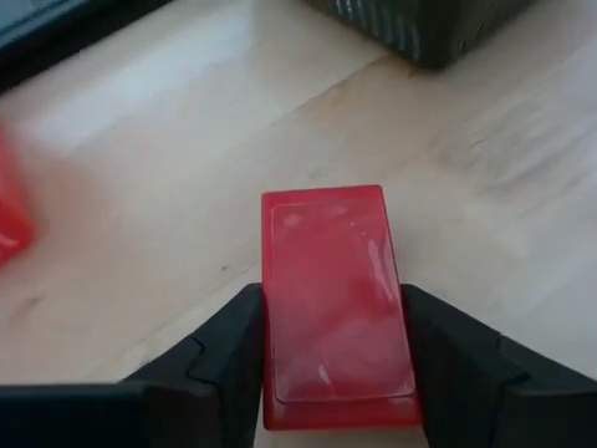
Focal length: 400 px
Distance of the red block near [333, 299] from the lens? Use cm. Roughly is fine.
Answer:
The red block near [333, 299] sits about 9 cm away.
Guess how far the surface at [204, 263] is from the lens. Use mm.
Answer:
Somewhere near 121 mm.
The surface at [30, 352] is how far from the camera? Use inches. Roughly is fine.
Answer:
Close to 5 in.
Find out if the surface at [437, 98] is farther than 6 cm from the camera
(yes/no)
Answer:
yes
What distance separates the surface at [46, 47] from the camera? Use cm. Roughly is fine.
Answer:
That's 19 cm.
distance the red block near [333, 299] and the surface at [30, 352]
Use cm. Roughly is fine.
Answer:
It comes to 10 cm.
